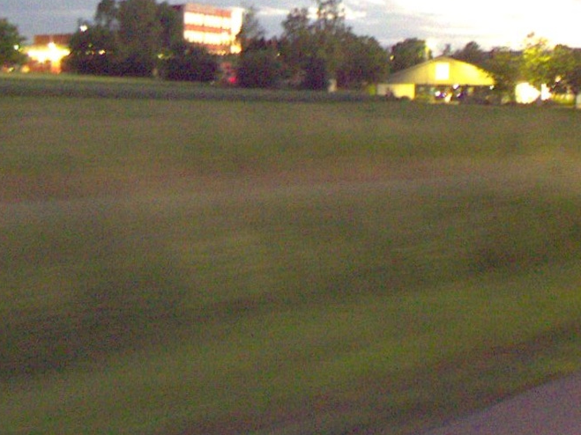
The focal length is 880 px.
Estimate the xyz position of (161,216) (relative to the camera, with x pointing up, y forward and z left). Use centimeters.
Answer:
(1, 721, 107)

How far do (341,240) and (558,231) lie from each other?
308 centimetres

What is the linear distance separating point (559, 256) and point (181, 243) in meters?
4.25

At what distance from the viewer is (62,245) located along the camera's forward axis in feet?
23.2

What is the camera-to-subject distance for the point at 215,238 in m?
7.28

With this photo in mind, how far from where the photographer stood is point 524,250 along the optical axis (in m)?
9.35

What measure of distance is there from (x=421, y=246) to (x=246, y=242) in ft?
5.93

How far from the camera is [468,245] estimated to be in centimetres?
894

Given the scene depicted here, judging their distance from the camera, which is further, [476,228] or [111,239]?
[476,228]

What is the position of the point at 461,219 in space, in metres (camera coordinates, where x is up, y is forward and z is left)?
(0.00, 9.08, -1.70)

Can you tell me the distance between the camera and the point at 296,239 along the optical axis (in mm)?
8442

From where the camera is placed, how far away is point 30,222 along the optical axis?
258 inches

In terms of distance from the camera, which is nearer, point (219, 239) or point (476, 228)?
point (219, 239)

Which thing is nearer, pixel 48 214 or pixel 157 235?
pixel 157 235

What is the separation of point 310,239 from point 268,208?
611 millimetres

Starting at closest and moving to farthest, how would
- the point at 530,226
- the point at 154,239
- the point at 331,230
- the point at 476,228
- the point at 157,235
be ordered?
the point at 157,235 < the point at 154,239 < the point at 331,230 < the point at 476,228 < the point at 530,226

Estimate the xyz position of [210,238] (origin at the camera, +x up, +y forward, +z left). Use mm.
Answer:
(-165, 7559, 697)

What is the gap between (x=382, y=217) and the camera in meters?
8.82

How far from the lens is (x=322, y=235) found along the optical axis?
26.4ft

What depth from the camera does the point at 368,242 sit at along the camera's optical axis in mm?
8764

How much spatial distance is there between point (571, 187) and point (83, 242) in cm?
612

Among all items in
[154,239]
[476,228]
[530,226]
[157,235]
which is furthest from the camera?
[530,226]

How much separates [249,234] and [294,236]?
0.44 m
